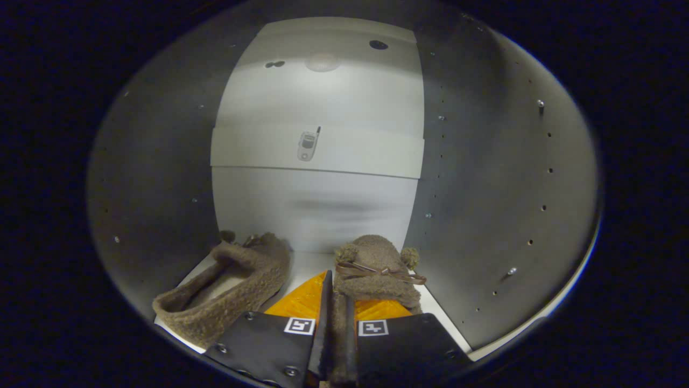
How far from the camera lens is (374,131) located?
25.5cm

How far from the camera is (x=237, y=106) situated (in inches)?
8.30

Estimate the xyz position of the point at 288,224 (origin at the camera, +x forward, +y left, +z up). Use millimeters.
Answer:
(279, 102, -46)

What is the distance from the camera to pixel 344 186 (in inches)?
10.73

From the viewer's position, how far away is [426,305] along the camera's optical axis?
0.588ft

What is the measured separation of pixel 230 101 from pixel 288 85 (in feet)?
0.36

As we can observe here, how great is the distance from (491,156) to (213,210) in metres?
0.40

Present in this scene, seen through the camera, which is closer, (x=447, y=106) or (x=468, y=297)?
(x=468, y=297)

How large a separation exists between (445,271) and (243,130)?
1.222ft

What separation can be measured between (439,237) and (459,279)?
0.07 m

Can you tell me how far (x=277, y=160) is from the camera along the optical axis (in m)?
0.25

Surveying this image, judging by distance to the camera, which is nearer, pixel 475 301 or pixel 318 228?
pixel 475 301

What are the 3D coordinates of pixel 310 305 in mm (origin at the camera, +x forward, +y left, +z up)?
(86, 23, -71)

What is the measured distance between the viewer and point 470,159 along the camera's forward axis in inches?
5.94

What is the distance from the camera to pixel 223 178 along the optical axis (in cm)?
24.0

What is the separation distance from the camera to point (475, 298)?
112 millimetres

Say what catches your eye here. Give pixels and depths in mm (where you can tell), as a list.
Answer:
- cabinet floor (307, 264): 264 mm
- white shoe cabinet (317, 145): 251 mm
- brown fuzzy slipper (226, 288)

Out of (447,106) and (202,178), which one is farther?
(202,178)
